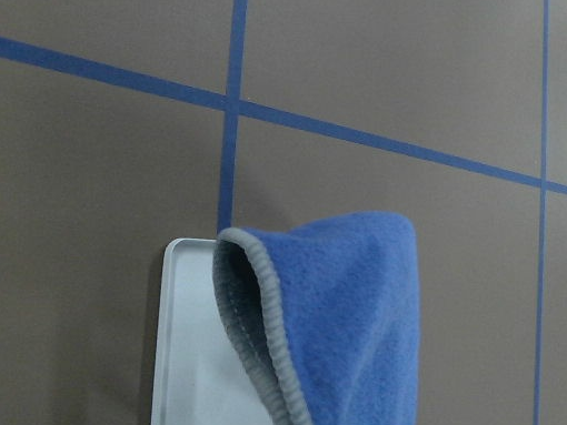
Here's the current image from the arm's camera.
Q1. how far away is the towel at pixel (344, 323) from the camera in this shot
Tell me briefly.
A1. The towel at pixel (344, 323) lies at roughly 20.1cm from the camera.

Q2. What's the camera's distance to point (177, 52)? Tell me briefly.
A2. Point (177, 52) is at a depth of 30.2cm.

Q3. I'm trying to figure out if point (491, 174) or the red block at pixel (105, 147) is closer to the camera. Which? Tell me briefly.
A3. I can't find the red block in this picture.

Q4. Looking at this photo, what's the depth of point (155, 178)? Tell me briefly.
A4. Looking through the camera, point (155, 178) is about 29.2cm away.

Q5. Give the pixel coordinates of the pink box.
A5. I can't spot any pink box.

